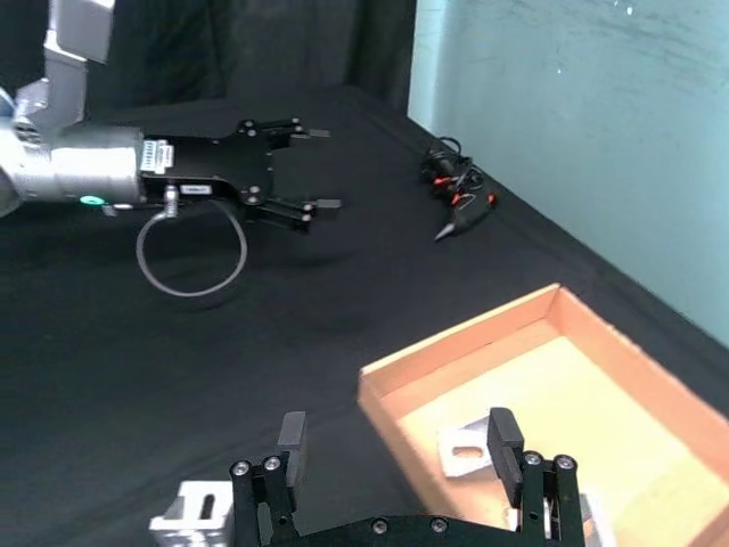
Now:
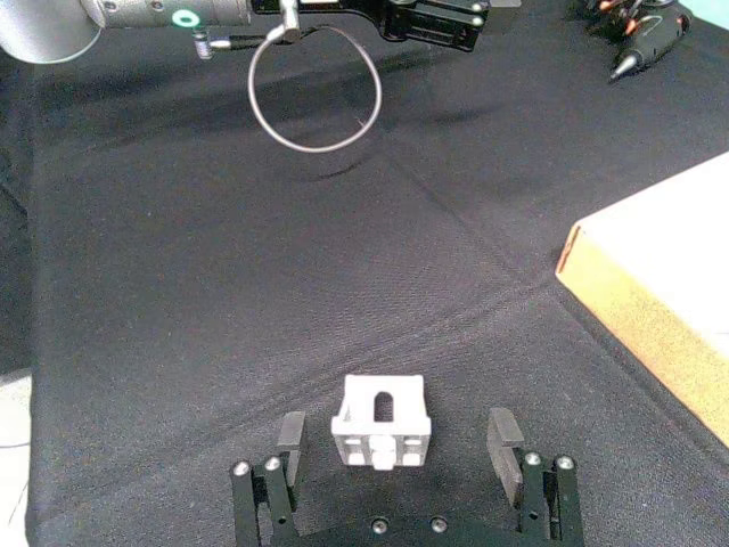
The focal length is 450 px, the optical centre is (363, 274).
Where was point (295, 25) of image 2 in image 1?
[174, 215]
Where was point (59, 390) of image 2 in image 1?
out of view
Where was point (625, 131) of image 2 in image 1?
[438, 282]
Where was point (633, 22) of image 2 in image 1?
[457, 195]
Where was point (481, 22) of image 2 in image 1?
[309, 218]
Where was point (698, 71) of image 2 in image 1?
[500, 235]
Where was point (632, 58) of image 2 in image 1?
[451, 225]
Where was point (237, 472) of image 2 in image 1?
on the gripper
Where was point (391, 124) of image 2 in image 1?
[263, 266]
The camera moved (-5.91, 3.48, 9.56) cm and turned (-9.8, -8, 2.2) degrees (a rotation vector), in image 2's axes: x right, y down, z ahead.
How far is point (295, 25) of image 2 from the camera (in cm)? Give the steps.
Same point in image 1: (174, 215)
Lens distortion: small
With the camera's turn undone = (174, 215) rotated by (9.8, 8, -2.2) degrees = (236, 145)
Disparity in y = 145 - 25 = 120 px
Pixels from centre = 145 - 274 = -129 px
Depth = (focal length * move down - pixels from centre * move ahead) / disparity = (450 * 3.48 - (-129) * 9.56) / 120 = (1566 - (-1233.24)) / 120 = 2799.24 / 120 = 23.3 cm
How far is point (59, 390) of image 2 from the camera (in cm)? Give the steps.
Same point in image 1: out of view, so can't triangulate
Estimated depth ~ 22.1 cm
